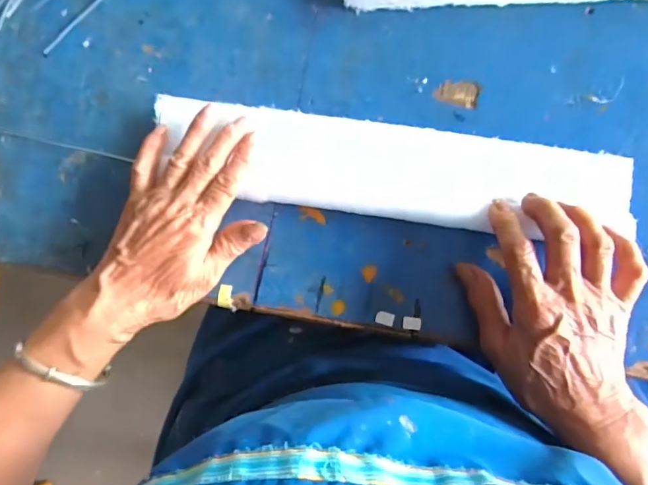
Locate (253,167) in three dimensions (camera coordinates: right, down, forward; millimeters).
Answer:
(-50, -53, 324)

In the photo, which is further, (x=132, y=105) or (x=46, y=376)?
(x=132, y=105)

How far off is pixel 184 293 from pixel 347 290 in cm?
11.1

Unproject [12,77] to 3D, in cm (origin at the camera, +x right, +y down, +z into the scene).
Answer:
(-24.5, -13.0, 35.7)

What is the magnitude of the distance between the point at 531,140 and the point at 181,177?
243 mm

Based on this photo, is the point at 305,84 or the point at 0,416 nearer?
the point at 0,416

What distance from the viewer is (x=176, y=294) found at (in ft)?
0.987

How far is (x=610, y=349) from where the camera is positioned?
0.275 meters

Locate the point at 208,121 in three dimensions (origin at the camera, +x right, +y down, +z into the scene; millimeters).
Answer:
(-80, -84, 316)

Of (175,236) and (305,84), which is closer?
(175,236)

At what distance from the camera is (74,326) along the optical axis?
28.5 centimetres

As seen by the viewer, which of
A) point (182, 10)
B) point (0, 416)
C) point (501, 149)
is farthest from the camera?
point (182, 10)

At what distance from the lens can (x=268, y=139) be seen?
1.075 ft

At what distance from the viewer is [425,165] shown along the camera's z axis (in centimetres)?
32.1

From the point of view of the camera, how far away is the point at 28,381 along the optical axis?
27.7cm

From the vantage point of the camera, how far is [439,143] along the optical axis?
325mm

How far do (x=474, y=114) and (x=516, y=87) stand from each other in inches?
1.38

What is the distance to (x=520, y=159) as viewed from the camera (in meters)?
0.316

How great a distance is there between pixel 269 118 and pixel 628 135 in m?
0.252

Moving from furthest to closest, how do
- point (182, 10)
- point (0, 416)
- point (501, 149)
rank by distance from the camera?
point (182, 10)
point (501, 149)
point (0, 416)

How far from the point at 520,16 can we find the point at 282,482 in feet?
1.103

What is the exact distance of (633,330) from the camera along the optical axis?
1.009 feet
